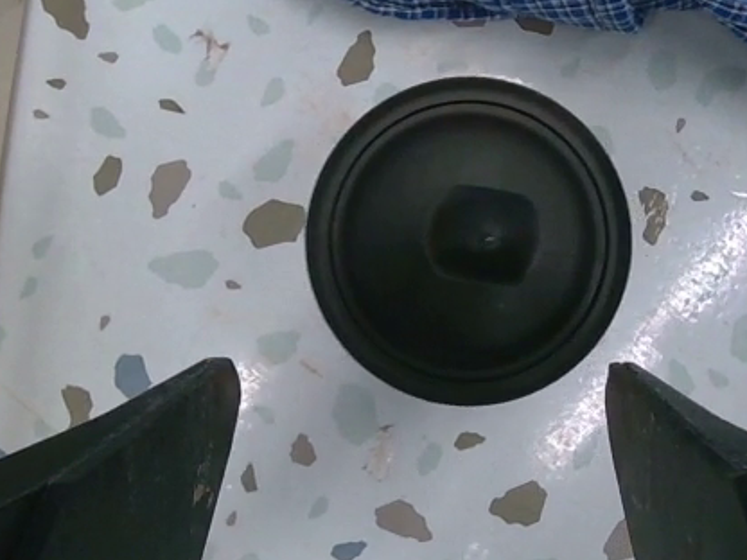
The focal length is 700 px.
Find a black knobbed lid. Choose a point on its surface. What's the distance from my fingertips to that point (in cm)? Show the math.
Where the fingertips would meet: at (419, 376), depth: about 14.8 cm
Black knobbed lid: at (469, 166), depth: about 12.9 cm
Forward = object depth - fingertip depth = 12.9 - 14.8 = -1.9 cm
Right of the fingertips: about 1.0 cm
Down from the fingertips: about -4.2 cm
Distance = sqrt(forward^2 + right^2 + down^2) = sqrt((-1.9)^2 + 1.0^2 + (-4.2)^2) = 4.7 cm
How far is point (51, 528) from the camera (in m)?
0.078
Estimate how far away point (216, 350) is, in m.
0.237
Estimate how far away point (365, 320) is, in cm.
12.9
